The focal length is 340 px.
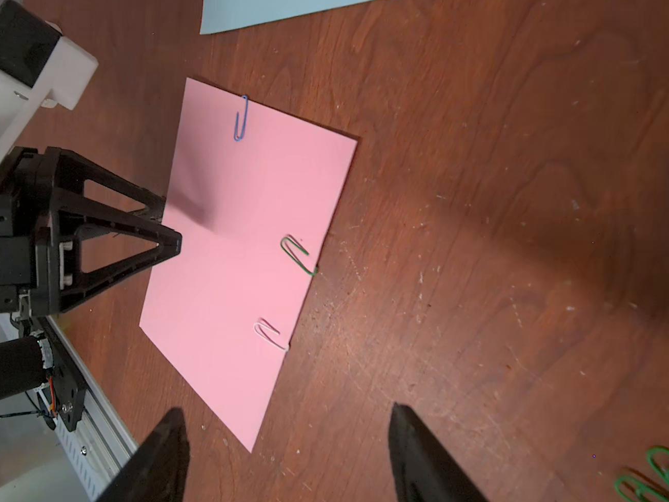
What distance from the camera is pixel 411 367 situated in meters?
0.176

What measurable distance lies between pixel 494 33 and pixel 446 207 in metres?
0.067

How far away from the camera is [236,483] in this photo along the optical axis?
0.821 feet

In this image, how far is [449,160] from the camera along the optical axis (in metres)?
0.158

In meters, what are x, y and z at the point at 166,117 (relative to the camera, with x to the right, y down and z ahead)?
(-0.134, -0.099, 0.255)

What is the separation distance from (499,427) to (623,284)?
7.1cm

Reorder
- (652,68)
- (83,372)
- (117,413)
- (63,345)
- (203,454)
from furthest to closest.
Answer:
1. (63,345)
2. (83,372)
3. (117,413)
4. (203,454)
5. (652,68)

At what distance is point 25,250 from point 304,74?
0.181 metres

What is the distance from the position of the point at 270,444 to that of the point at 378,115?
7.88 inches

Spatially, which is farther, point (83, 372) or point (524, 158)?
point (83, 372)

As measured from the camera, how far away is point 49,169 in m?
0.191

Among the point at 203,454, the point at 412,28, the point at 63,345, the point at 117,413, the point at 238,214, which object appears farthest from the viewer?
the point at 63,345

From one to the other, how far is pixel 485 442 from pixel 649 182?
0.112 m

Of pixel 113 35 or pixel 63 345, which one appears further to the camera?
pixel 63 345

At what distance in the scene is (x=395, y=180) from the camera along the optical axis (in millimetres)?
171

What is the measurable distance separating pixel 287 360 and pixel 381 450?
68 mm

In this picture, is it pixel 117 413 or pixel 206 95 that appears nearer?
pixel 206 95

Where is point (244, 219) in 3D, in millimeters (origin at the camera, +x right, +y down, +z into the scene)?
(-61, -20, 223)

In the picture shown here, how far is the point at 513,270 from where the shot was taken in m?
0.151

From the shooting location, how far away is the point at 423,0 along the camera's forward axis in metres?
0.155

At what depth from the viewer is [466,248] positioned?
159mm

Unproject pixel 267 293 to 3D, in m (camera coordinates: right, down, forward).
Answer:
(-0.044, 0.025, 0.219)

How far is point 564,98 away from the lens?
0.448 ft
